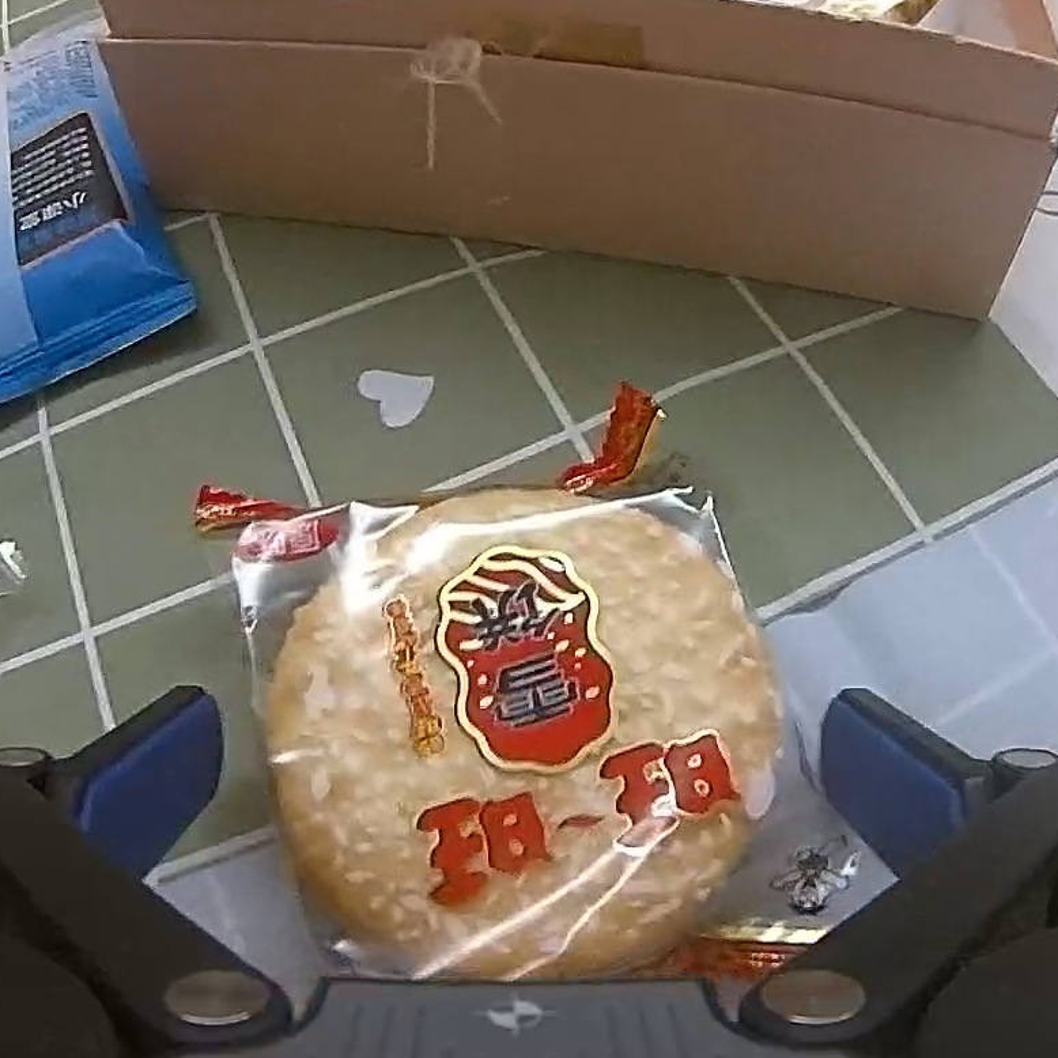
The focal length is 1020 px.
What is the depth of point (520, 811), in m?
0.123
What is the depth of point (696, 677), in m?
0.132
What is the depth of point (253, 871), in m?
0.153
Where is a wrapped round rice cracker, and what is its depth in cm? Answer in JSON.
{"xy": [524, 739], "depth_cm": 12.7}
